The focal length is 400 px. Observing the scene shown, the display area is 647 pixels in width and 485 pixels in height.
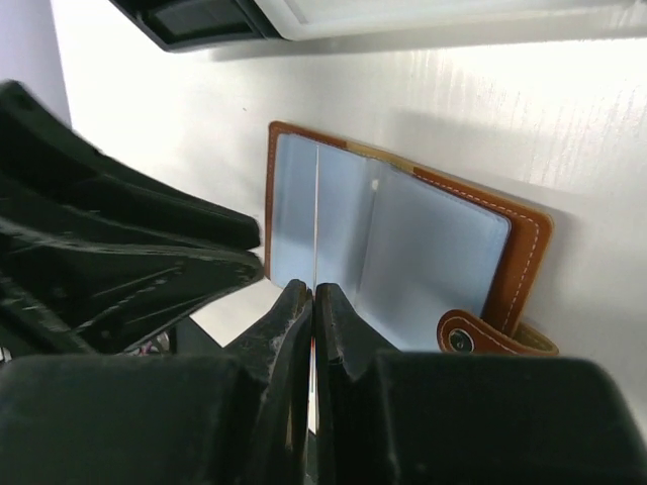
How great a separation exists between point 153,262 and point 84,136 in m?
0.48

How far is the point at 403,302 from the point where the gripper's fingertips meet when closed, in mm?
50

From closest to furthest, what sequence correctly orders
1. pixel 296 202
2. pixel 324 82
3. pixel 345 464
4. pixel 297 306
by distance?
pixel 345 464
pixel 297 306
pixel 324 82
pixel 296 202

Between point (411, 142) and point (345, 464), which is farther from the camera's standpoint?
point (411, 142)

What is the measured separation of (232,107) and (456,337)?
0.20 m

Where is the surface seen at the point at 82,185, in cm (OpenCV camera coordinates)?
(-10.1, -2.3, 16.7)

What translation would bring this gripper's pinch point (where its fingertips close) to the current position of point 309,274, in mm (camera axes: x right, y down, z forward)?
(-4, 1, 79)

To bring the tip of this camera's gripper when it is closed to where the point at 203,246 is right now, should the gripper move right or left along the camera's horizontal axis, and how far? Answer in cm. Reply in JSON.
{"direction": "left", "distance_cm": 4.7}

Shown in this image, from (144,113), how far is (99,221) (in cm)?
26.2

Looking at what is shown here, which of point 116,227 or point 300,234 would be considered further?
point 300,234

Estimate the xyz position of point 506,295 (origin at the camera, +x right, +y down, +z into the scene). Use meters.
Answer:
(0.066, 0.020, 0.139)

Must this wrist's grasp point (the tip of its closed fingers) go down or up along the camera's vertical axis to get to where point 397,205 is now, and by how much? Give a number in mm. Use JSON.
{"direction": "up", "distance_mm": 33}

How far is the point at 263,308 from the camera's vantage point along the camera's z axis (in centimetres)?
28.8

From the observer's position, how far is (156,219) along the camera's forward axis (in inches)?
7.23

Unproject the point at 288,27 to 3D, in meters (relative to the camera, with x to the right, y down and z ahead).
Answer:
(-0.013, -0.084, 0.157)

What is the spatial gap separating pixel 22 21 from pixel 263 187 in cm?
57.3

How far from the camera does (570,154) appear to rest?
0.12 meters

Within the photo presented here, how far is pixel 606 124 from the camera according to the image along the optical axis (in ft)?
0.38

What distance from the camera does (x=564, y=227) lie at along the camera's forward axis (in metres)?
0.13

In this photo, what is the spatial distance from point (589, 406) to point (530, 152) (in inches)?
4.83

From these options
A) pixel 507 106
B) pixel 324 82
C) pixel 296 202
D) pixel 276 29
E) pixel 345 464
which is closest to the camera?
pixel 345 464

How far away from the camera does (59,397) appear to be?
3.1 cm

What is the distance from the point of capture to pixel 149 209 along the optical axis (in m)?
0.18

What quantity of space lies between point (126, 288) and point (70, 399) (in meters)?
0.15

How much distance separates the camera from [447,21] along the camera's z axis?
122mm

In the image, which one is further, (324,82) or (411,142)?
(324,82)

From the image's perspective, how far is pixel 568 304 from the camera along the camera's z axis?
0.442ft
